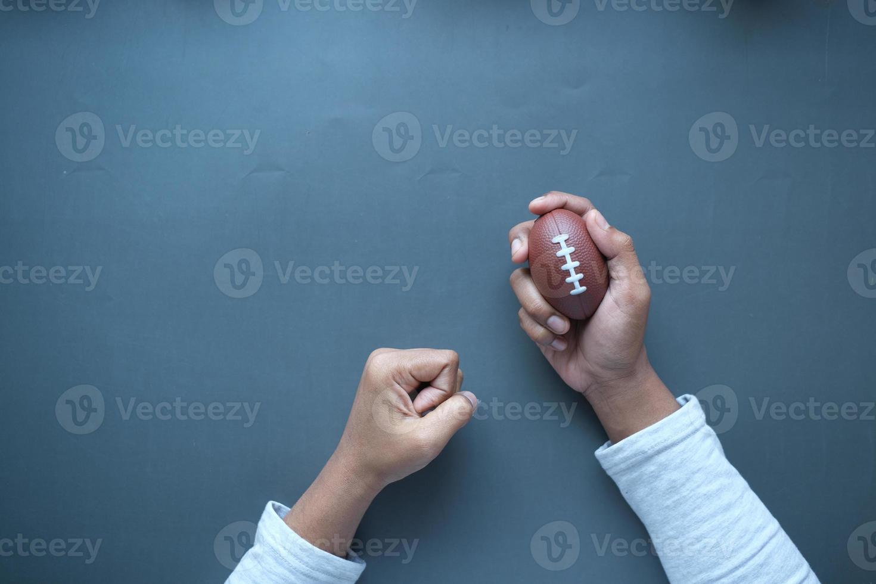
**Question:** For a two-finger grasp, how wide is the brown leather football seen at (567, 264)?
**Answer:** ~6 centimetres

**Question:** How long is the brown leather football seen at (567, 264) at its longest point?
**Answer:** ~9 centimetres

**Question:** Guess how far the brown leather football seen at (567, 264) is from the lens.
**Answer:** ~55 centimetres

